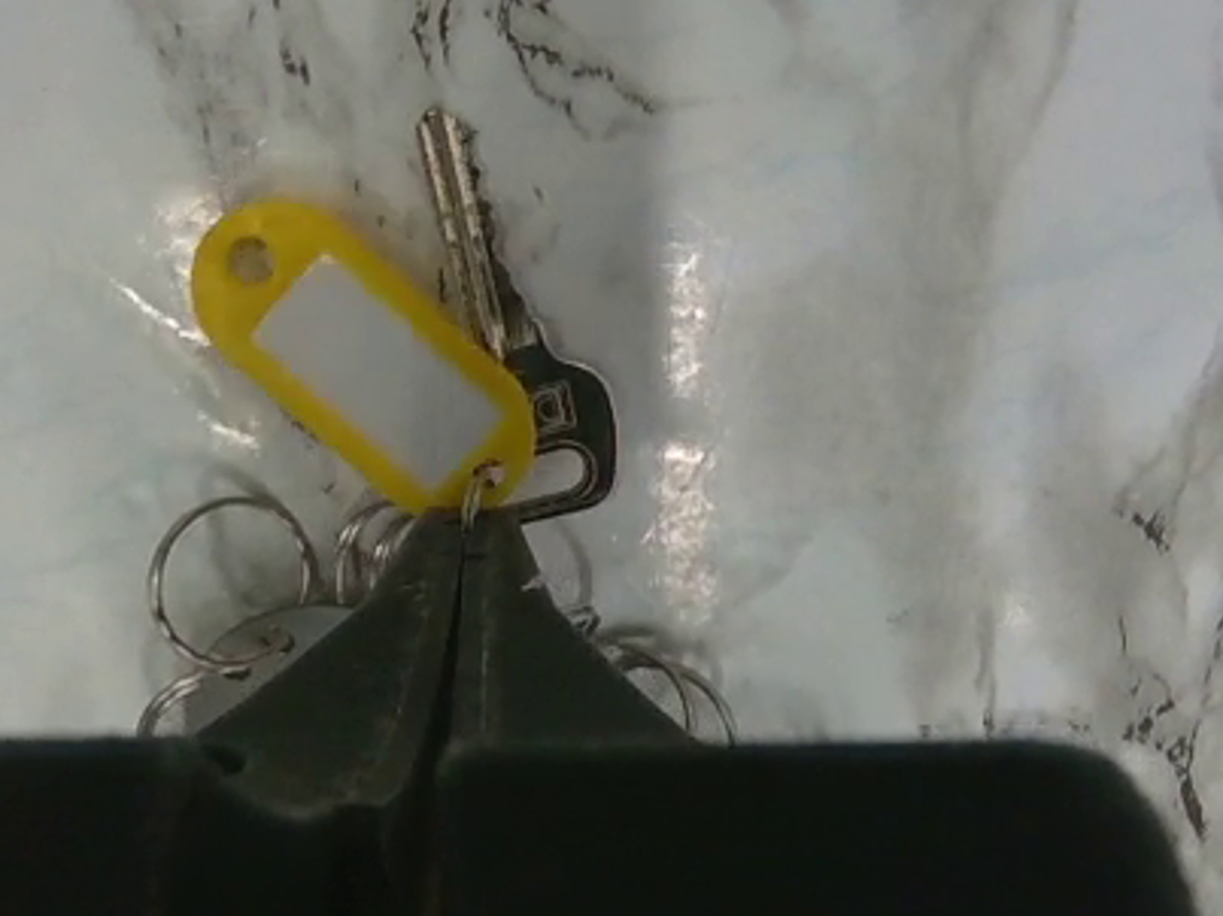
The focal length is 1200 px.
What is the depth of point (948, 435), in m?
0.16
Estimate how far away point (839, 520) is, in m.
0.17
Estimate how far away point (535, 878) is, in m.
0.03
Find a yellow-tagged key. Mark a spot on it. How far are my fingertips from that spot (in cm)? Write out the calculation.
Where the fingertips would meet: at (469, 537), depth ~ 14.9 cm
Yellow-tagged key: at (298, 298), depth ~ 14.3 cm
Ahead = object depth - fingertip depth = 14.3 - 14.9 = -0.6 cm
Right of the fingertips ~ -2.0 cm
Down from the fingertips ~ -2.9 cm
Distance = sqrt(ahead**2 + right**2 + down**2) = sqrt((-0.6)**2 + (-2.0)**2 + (-2.9)**2) = 3.6 cm
